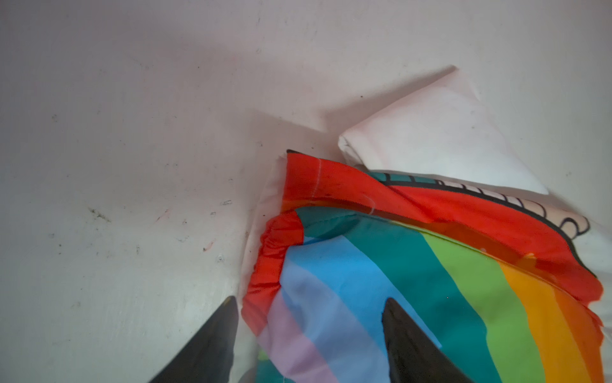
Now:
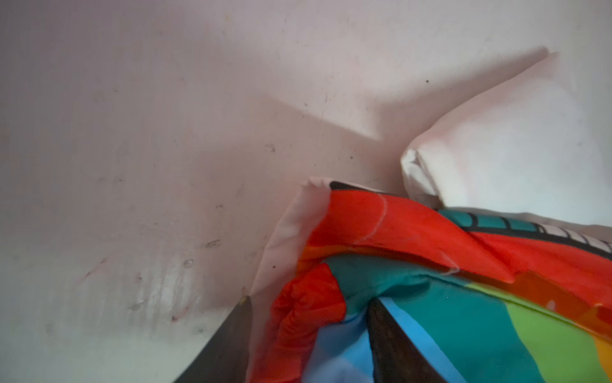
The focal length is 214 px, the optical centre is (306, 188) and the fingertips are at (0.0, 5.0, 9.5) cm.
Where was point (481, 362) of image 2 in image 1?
[412, 280]
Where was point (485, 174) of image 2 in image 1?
[392, 148]
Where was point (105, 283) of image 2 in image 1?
[167, 224]
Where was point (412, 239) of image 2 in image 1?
[340, 186]
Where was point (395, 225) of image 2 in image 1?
[327, 177]
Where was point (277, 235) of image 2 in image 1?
[264, 194]
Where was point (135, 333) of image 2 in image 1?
[183, 257]
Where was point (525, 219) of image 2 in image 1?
[430, 177]
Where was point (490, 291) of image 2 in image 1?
[408, 225]
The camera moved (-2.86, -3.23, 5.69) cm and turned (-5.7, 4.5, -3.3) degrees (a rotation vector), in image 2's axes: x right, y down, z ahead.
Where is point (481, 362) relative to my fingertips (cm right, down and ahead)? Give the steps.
In image 1: (412, 280)
Lens distortion: small
Corrected for the turn = (412, 280) rotated by (5.7, -4.5, 3.3) degrees = (384, 258)
Parallax in y = 258 - 362 = -104 px
Pixels from centre = 258 - 188 = 70 px
Depth = (focal length * move down - pixels from centre * move ahead) / parallax = (214 * (-3.23) - 70 * 5.69) / (-104) = (-691.22 - 398.3) / (-104) = -1089.52 / (-104) = 10.5 cm
Right of the camera: about 8.6 cm
Down from the camera: about 8.0 cm
Offset = (right, down, depth) - fingertips = (8.6, 8.0, 10.5) - (0.0, 5.0, 9.5) = (8.6, 3.0, 1.0) cm
Is that point where the fingertips would close? no
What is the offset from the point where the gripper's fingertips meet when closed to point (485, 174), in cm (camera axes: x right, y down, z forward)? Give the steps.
In image 1: (392, 148)
Lens distortion: small
Corrected for the turn = (392, 148) rotated by (5.7, -4.5, 3.3) degrees = (377, 132)
Parallax in x = 377 - 485 = -108 px
Pixels from centre = 377 - 306 = 71 px
Depth = (focal length * move right - pixels from centre * move ahead) / parallax = (214 * (-2.86) - 71 * 5.69) / (-108) = (-612.04 - 403.99) / (-108) = -1016.03 / (-108) = 9.4 cm
Right of the camera = (x - centre x) * depth / focal length = (485 - 306) * 9.4 / 214 = 7.9 cm
Down from the camera = (y - centre y) * depth / focal length = (174 - 188) * 9.4 / 214 = -0.6 cm
Offset = (right, down, depth) - fingertips = (7.9, -0.6, 9.4) - (0.0, 5.0, 9.5) = (7.9, -5.6, -0.1) cm
Is that point where the fingertips would close? no
